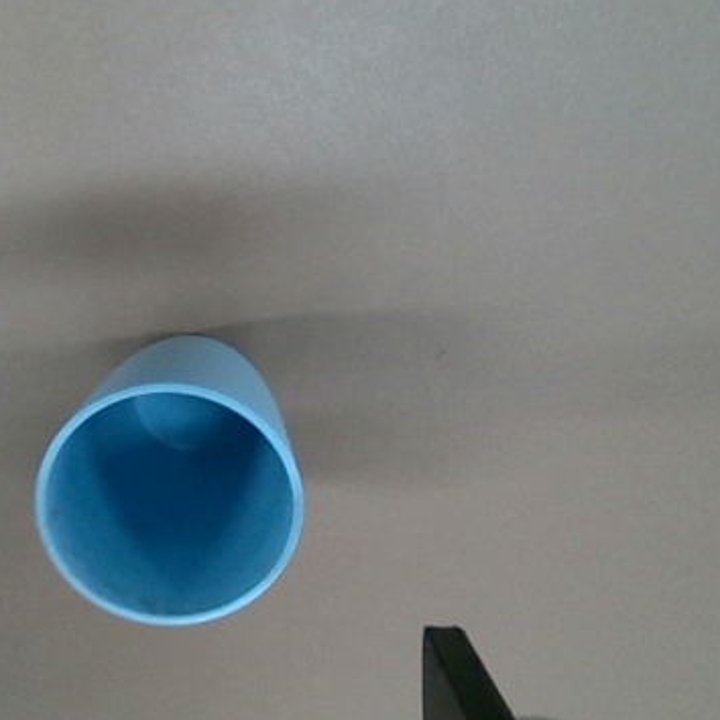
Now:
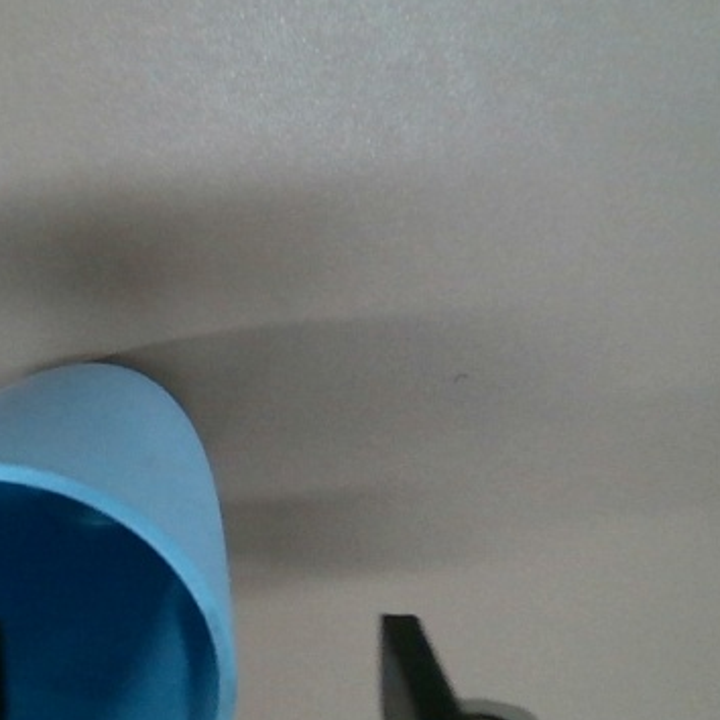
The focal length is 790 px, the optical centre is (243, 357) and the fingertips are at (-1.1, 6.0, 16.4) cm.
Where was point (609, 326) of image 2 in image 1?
[551, 316]
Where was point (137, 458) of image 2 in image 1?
[246, 385]
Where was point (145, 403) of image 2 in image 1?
[235, 358]
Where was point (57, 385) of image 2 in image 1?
[175, 347]
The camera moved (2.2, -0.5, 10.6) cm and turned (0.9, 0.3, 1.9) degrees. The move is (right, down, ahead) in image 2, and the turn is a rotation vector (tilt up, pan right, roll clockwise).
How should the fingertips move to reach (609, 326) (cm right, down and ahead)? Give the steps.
Match in image 1: (551, 316)
Lens distortion: small
Without the rotation = (551, 316) rotated by (-0.9, -0.3, -1.9) degrees = (545, 318)
Disparity in x = 545 - 609 = -64 px
Pixels from centre = 545 - 243 = 302 px
Depth = (focal length * move right - pixels from centre * move ahead) / disparity = (790 * 2.2 - 302 * 10.6) / (-64) = (1738 - 3201.2) / (-64) = -1463.2 / (-64) = 22.9 cm
Right of the camera = (x - centre x) * depth / focal length = (609 - 243) * 22.9 / 790 = 10.6 cm
Down from the camera = (y - centre y) * depth / focal length = (326 - 357) * 22.9 / 790 = -0.9 cm
Offset = (right, down, depth) - fingertips = (10.6, -0.9, 22.9) - (-1.1, 6.0, 16.4) = (11.7, -6.9, 6.5) cm
Between the fingers? no
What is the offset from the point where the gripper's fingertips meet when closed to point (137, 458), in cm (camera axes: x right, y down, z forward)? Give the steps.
Match in image 1: (246, 385)
Lens distortion: small
Without the rotation = (246, 385) rotated by (-0.9, -0.3, -1.9) degrees = (243, 397)
Disparity in x = 243 - 137 = 106 px
Pixels from centre = 243 - 243 = 0 px
Depth = (focal length * move right - pixels from centre * move ahead) / disparity = (790 * 2.2 - 0 * 10.6) / 106 = (1738 - 0) / 106 = 1738 / 106 = 16.4 cm
Right of the camera = (x - centre x) * depth / focal length = (137 - 243) * 16.4 / 790 = -2.2 cm
Down from the camera = (y - centre y) * depth / focal length = (458 - 357) * 16.4 / 790 = 2.1 cm
Offset = (right, down, depth) - fingertips = (-2.2, 2.1, 16.4) - (-1.1, 6.0, 16.4) = (-1.1, -3.9, 0.0) cm
Between the fingers? no
